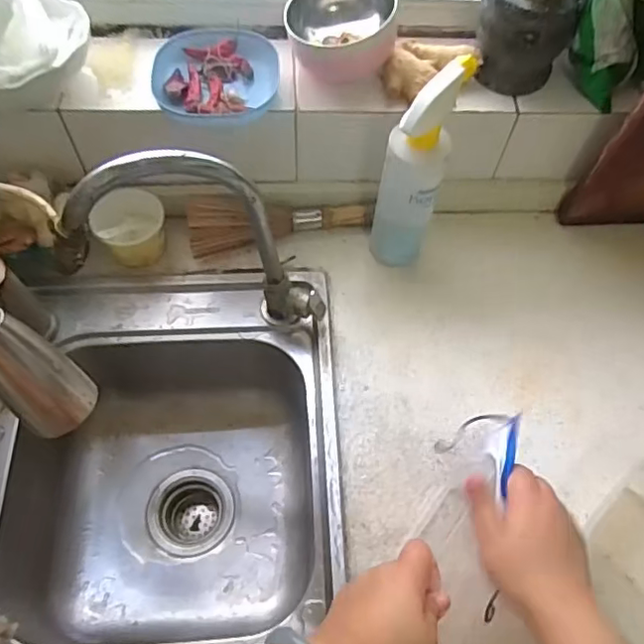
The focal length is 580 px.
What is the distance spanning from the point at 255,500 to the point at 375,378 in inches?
9.49

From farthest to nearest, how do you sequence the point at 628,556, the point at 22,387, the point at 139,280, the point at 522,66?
1. the point at 139,280
2. the point at 522,66
3. the point at 628,556
4. the point at 22,387

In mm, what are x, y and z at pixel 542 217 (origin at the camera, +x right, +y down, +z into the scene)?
(304, -143, 802)

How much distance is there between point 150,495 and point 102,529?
0.226ft

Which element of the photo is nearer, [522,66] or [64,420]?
[64,420]

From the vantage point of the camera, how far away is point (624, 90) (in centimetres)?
68.8

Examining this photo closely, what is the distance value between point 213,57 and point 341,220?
233 mm

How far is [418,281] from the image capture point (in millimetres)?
738

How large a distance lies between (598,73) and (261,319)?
0.474 meters

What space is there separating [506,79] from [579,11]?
0.312ft

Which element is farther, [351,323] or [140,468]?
[140,468]

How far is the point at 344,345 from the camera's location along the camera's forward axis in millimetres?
680

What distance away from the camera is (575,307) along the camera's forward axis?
73.1 centimetres

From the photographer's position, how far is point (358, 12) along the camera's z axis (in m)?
0.659

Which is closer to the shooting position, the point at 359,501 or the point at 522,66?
the point at 359,501

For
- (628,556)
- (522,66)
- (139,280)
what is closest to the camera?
(628,556)

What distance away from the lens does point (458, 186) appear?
0.802m

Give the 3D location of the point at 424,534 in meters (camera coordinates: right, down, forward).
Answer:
(0.103, 0.214, 0.573)

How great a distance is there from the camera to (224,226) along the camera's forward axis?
27.97 inches

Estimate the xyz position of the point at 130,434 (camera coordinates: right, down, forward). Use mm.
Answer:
(-261, 154, 796)

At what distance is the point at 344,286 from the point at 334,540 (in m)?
0.308

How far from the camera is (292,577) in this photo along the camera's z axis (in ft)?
2.295

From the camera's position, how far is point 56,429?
1.345ft
